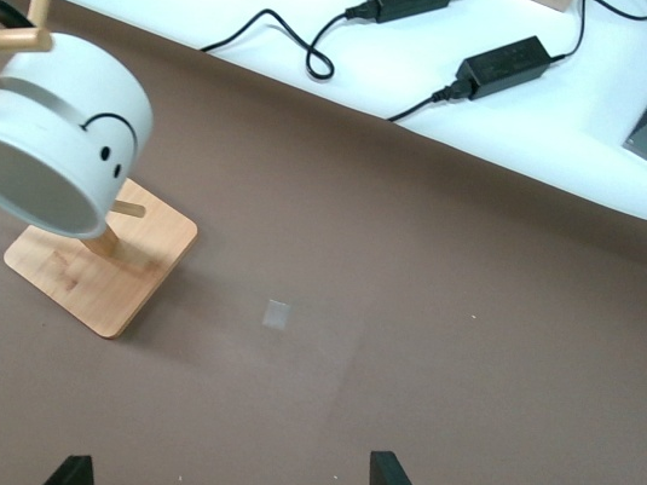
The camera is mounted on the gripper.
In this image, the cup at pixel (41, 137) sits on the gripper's left.
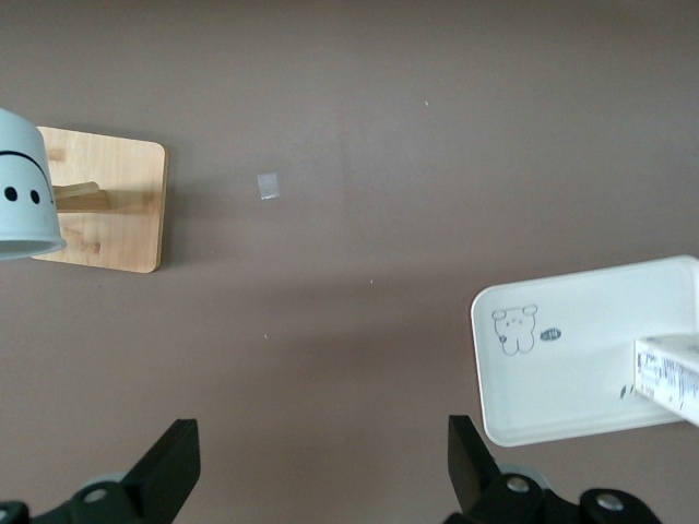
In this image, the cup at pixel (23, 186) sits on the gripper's left.
